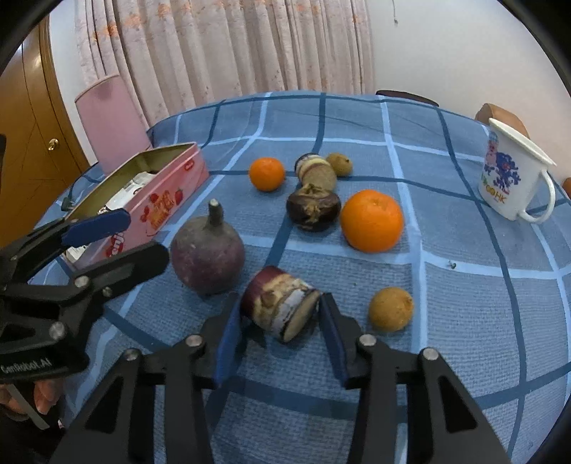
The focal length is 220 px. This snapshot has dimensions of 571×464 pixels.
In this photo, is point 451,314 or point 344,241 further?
point 344,241

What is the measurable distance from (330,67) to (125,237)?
6.686 ft

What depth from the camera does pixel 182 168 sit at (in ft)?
0.720

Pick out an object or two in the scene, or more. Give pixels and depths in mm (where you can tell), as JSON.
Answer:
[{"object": "stem", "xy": [215, 213], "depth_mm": 119}, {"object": "pink tin box", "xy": [168, 200], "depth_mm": 210}, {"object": "white printed mug", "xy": [514, 178]}, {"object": "dark mangosteen-like fruit", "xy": [313, 207], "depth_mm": 156}, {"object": "blue checked tablecloth", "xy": [464, 321]}]

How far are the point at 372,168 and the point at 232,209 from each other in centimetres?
16.3

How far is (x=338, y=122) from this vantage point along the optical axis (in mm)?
300

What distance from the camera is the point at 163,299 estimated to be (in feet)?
0.480

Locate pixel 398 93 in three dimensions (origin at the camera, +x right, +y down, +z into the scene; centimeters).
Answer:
(112.6, -142.5, 146.5)

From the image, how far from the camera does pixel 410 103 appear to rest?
0.856 feet

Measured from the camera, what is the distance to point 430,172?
0.690ft

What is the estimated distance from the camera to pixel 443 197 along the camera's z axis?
18.0 centimetres

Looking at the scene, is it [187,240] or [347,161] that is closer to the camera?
[187,240]

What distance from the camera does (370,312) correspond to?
0.358ft

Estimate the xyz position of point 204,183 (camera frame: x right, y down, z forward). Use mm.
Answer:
(-92, -76, 253)

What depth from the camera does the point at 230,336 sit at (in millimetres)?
89

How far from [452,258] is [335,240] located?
10.0 centimetres

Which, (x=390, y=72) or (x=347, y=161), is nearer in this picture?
(x=347, y=161)

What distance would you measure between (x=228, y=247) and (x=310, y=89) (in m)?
1.767
